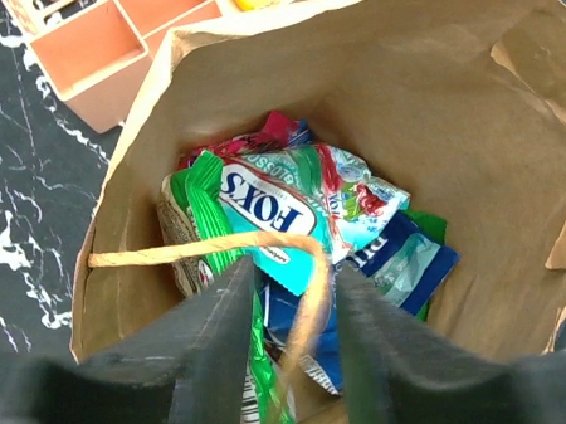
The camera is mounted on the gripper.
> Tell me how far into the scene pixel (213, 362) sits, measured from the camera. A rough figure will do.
Depth: 84 mm.
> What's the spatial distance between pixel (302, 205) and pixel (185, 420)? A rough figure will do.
About 282 mm, straight-line.
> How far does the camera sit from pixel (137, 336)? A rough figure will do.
Its depth is about 87 mm.
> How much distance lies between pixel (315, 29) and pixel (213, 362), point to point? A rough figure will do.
The distance is about 160 mm.
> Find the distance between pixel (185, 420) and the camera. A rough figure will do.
Depth: 66 mm.
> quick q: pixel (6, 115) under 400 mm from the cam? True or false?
false
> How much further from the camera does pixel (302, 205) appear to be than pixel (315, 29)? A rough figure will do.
141 mm behind.
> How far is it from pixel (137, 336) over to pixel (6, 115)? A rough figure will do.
493 mm
